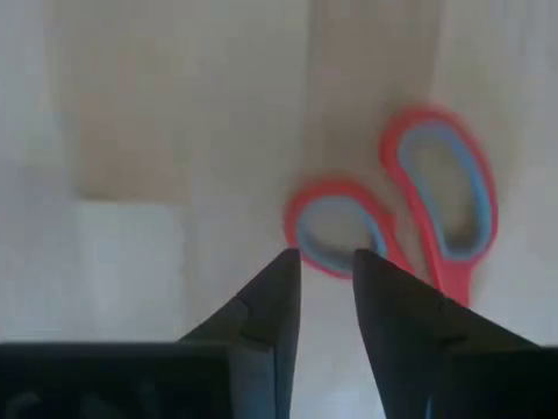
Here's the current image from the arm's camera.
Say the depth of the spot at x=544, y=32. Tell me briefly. 13.2 centimetres or so.
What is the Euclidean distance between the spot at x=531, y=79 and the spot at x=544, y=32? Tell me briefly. Roughly 1.6 centimetres in a straight line.
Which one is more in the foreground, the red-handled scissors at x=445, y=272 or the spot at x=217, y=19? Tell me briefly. The spot at x=217, y=19.
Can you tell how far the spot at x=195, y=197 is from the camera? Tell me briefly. 15.2 centimetres from the camera.
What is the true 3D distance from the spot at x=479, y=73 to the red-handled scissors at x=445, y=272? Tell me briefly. Just about 7.9 centimetres.
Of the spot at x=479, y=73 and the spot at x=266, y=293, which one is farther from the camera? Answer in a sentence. That would be the spot at x=479, y=73.
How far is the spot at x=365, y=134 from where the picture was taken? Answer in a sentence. It's about 14.3 centimetres away.
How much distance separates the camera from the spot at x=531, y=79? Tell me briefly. Estimated at 13.7 centimetres.
